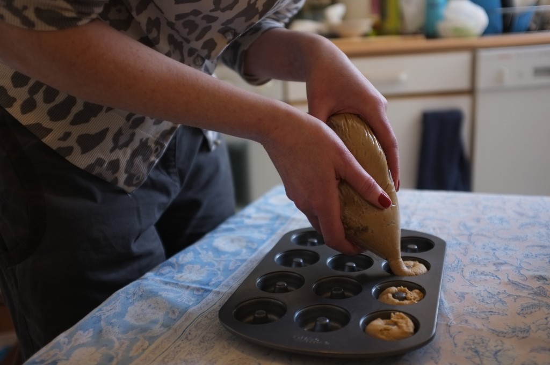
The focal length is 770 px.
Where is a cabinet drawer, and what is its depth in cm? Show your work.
Pixel: (409, 73)
Edge pixels: (284, 85), (471, 68)
Size in pixels = √((471 - 284)² + (85 - 68)²) = 188 px
Physical size ≈ 77.6 cm
Distance = focal length × physical size / size in pixels = 770 × 77.6 / 188 = 317.8 cm
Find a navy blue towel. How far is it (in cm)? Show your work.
Pixel: (442, 153)
Edge pixels: (440, 110), (444, 189)
Size in pixels = √((444 - 440)² + (189 - 110)²) = 79 px
Physical size ≈ 33.7 cm
Distance = focal length × physical size / size in pixels = 770 × 33.7 / 79 = 328.5 cm
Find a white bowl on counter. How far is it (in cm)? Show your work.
Pixel: (351, 27)
Edge pixels: (328, 29), (371, 25)
Size in pixels = √((371 - 328)² + (29 - 25)²) = 43 px
Physical size ≈ 19.3 cm
Distance = focal length × physical size / size in pixels = 770 × 19.3 / 43 = 345.6 cm
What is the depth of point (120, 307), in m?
1.71
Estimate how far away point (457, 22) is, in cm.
324.5
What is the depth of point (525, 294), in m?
1.67
